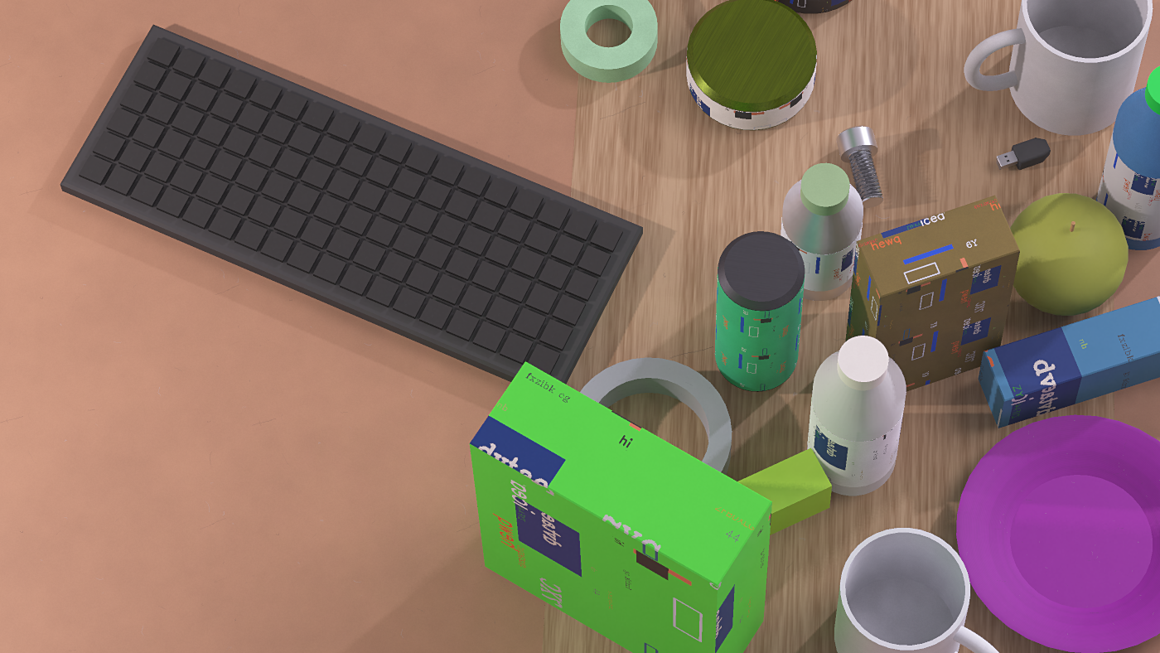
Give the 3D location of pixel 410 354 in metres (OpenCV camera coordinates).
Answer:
(-0.108, 0.018, 2.372)

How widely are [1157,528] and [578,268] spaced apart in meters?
0.402

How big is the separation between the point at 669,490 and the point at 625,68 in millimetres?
417

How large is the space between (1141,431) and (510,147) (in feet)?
1.479

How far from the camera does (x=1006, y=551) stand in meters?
2.303

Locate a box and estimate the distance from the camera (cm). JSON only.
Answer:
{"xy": [935, 290], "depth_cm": 221.9}

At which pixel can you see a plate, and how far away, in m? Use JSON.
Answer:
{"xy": [1067, 533], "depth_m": 2.309}

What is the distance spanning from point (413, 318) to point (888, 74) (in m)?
0.359

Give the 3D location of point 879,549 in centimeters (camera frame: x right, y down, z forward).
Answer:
(18.2, 13.5, 224.7)

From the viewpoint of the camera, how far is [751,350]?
90.26 inches

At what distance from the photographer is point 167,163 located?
7.914ft

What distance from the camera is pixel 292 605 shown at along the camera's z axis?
2305 mm

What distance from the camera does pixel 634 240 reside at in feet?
7.832

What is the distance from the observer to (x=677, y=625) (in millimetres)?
2189

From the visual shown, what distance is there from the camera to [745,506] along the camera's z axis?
2.106m

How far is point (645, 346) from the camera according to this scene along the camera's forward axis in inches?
93.34
